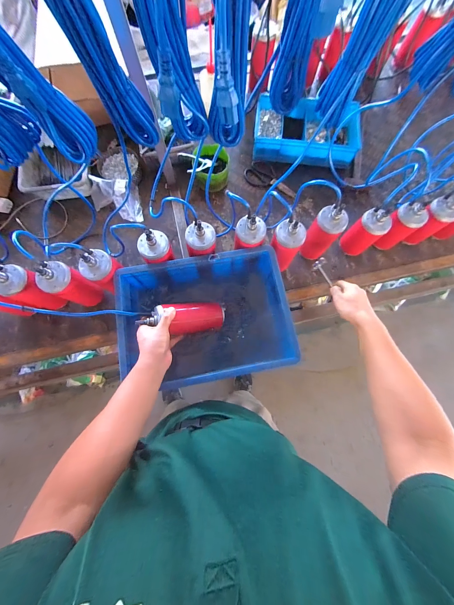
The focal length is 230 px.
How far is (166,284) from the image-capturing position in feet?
1.972

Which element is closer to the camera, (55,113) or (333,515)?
(333,515)

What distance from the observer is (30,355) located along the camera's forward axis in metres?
0.643

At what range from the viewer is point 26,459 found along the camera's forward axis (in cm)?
137.6

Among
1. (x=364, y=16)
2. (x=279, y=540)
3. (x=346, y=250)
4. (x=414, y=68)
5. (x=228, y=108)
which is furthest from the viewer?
(x=346, y=250)

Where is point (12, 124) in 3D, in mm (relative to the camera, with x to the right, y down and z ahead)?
(-336, -279, 357)

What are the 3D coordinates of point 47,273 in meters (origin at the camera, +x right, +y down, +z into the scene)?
(-0.392, -0.063, 0.497)

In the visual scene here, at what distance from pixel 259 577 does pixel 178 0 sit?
1.875 feet

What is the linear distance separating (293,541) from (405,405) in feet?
0.895

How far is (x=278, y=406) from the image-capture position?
131.1 centimetres

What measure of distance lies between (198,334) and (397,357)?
1.379 ft

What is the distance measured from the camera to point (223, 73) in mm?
248

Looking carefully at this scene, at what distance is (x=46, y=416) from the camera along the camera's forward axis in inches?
55.72

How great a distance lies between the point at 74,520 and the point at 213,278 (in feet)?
1.661

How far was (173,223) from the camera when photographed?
748mm

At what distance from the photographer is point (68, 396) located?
1346 mm

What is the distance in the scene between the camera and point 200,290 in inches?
24.28

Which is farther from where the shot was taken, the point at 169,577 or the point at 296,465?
the point at 296,465

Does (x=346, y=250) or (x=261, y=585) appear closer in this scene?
(x=261, y=585)

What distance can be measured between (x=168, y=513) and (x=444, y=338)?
6.422 feet

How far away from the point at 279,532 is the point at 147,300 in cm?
49.8

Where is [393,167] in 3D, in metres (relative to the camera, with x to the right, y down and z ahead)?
(0.542, -0.440, 0.740)

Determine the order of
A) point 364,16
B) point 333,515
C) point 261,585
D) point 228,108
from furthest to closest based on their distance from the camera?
point 364,16 → point 228,108 → point 333,515 → point 261,585
